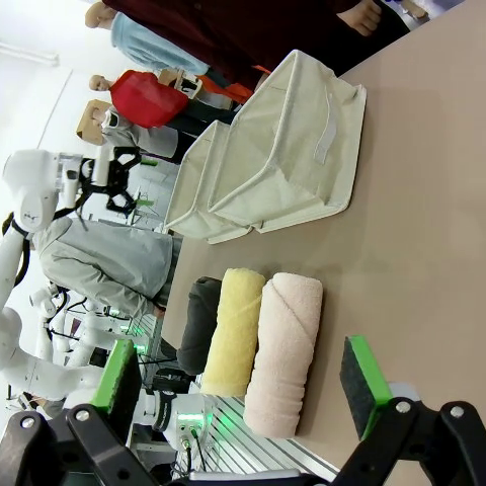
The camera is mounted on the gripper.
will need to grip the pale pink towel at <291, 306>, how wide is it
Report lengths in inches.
2.8 in wide.
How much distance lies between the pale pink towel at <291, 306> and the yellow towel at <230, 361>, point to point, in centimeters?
Just about 18.4 cm.
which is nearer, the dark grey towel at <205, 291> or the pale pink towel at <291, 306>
the pale pink towel
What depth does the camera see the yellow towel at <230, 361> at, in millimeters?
It's about 580 mm away.
